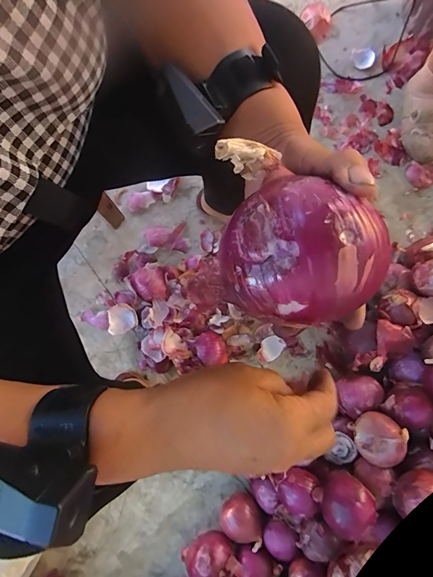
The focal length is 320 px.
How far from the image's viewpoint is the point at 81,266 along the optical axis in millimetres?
766

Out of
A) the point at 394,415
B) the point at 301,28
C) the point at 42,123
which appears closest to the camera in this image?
the point at 42,123

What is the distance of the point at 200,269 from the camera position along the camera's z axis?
0.716m

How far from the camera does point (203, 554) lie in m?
0.582

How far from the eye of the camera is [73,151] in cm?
29.0

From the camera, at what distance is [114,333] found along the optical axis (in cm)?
71.2

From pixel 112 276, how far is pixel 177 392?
61.1cm

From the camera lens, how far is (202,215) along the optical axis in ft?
2.546

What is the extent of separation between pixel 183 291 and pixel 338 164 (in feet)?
1.867

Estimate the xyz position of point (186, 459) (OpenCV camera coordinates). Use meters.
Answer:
(-0.018, 0.104, 0.191)

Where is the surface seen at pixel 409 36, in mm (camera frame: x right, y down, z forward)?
(494, -646, 807)

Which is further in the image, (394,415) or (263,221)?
(394,415)

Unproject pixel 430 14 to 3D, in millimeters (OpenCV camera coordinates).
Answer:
(529, -678, 781)

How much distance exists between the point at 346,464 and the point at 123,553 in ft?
1.583

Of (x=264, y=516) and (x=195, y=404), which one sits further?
(x=264, y=516)

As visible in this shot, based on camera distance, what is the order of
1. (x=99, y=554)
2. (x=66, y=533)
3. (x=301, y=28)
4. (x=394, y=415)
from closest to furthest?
(x=66, y=533) → (x=301, y=28) → (x=394, y=415) → (x=99, y=554)

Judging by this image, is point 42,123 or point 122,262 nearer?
point 42,123

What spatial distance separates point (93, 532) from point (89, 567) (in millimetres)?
64

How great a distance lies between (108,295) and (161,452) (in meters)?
0.601

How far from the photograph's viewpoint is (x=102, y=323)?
72.6 centimetres

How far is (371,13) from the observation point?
0.866 metres

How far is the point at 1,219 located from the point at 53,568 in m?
0.745

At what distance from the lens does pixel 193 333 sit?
2.358ft
